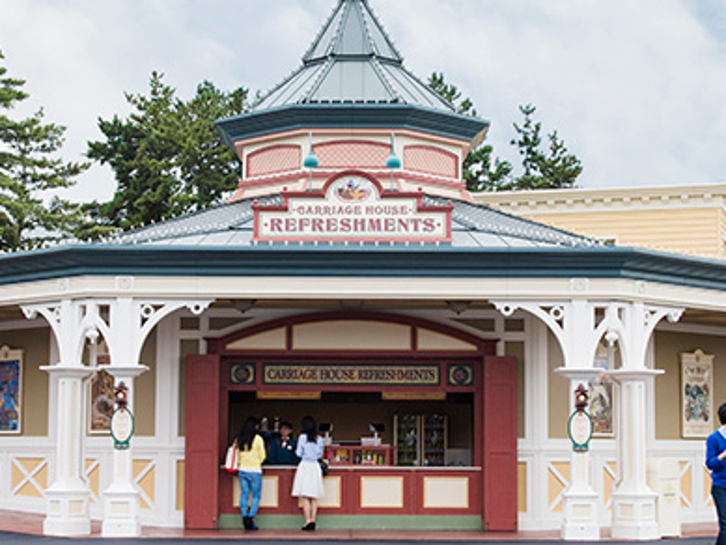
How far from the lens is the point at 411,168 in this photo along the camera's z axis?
959 inches

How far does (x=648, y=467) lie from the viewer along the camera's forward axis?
1958 centimetres

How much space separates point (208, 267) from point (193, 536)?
136 inches

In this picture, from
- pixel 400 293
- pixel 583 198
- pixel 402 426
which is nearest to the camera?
pixel 400 293

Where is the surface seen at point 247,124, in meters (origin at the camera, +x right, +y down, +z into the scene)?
(-2.01, -2.58, 24.87)

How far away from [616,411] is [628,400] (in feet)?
3.50

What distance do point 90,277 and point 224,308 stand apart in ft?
7.74

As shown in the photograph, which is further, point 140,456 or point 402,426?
point 402,426

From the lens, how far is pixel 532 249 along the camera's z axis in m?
18.5

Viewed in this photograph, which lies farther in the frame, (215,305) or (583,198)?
(583,198)

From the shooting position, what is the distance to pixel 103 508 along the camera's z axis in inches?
764

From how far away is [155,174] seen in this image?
1956 inches

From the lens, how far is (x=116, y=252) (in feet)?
61.2

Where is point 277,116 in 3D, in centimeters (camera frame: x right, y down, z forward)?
(-146, -266, 2441)

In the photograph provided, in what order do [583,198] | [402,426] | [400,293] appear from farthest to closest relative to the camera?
[583,198], [402,426], [400,293]

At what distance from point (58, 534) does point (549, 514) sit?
6719 millimetres

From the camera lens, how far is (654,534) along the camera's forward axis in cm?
1861

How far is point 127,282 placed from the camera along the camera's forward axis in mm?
18738

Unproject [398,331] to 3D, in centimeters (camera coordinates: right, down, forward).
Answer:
(50, 83, 2037)

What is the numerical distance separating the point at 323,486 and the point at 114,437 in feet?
9.97

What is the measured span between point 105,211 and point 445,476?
3189cm

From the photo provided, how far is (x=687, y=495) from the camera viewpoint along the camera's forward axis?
21.8 meters

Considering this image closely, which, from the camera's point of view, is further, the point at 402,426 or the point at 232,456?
the point at 402,426
